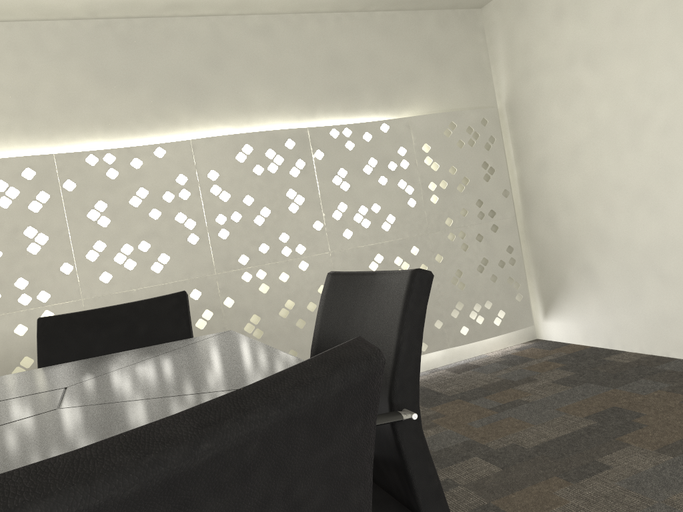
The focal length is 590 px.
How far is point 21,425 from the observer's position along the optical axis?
0.79 m

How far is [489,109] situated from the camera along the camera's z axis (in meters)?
3.44

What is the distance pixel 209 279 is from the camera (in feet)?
9.25

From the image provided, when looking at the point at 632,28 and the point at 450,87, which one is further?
the point at 450,87

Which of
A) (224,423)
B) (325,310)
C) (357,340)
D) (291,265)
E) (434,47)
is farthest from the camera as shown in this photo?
(434,47)

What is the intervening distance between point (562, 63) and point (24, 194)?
104 inches

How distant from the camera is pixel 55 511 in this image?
0.26m

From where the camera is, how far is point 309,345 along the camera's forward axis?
299 centimetres

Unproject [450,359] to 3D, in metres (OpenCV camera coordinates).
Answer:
(0.62, 0.59, 3.38)

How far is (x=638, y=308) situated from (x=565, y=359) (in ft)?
1.44

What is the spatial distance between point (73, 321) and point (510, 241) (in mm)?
2541

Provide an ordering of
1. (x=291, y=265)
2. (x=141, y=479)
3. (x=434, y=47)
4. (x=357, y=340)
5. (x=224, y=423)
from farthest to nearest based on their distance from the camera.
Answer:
(x=434, y=47)
(x=291, y=265)
(x=357, y=340)
(x=224, y=423)
(x=141, y=479)

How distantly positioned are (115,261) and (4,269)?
0.44m

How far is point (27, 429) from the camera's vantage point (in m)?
0.77

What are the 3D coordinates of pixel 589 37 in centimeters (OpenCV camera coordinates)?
(120, -106, 285)

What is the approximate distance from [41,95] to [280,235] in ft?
4.09

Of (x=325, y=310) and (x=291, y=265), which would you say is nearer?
(x=325, y=310)

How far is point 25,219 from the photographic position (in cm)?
254

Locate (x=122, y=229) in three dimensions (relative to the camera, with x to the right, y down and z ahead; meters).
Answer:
(-0.99, -0.12, 2.68)

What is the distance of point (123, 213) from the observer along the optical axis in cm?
269

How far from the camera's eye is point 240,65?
118 inches

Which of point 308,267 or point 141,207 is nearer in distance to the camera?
point 141,207

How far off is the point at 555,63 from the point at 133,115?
7.02 feet
